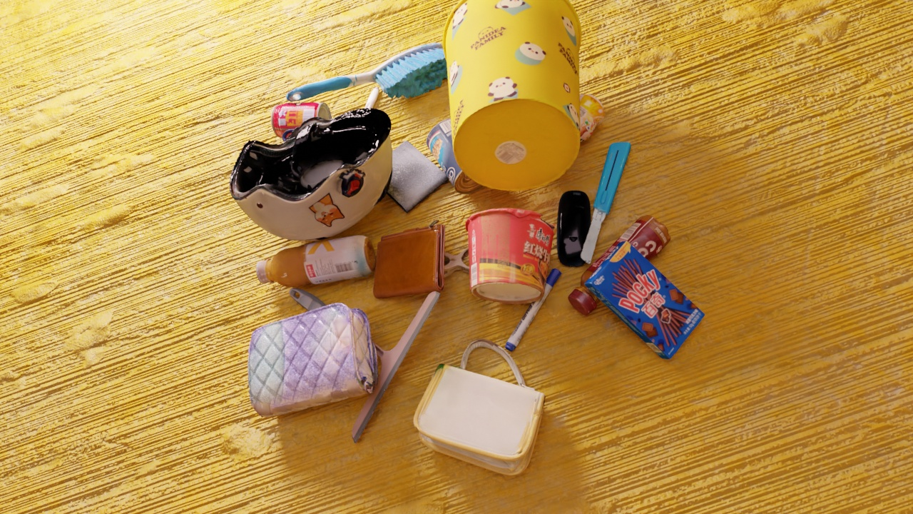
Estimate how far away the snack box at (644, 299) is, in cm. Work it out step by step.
Opposite edges: (603, 261), (686, 339)
Real size across the line of sight ≈ 16.0 cm
Apparent size = √((686 - 603)² + (339 - 261)²) = 114 px
Focal length ≈ 650 px
Distance from the camera = focal length · real size / apparent size = 650 · 16.0 / 114 = 91.2 cm
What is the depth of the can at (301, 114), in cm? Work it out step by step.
Opposite edges: (272, 128), (326, 104)
Real size across the line of sight ≈ 10.8 cm
Apparent size = √((326 - 272)² + (128 - 104)²) = 59 px
Distance from the camera = focal length · real size / apparent size = 650 · 10.8 / 59 = 119.0 cm
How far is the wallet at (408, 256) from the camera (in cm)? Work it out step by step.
Opposite edges: (409, 229), (408, 295)
Real size across the line of sight ≈ 10.1 cm
Apparent size = √((409 - 408)² + (295 - 229)²) = 66 px
Distance from the camera = focal length · real size / apparent size = 650 · 10.1 / 66 = 99.5 cm
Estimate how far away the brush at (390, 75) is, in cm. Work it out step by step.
Opposite edges: (287, 100), (442, 49)
Real size across the line of sight ≈ 29.7 cm
Apparent size = √((442 - 287)² + (100 - 49)²) = 163 px
Distance from the camera = focal length · real size / apparent size = 650 · 29.7 / 163 = 118.4 cm
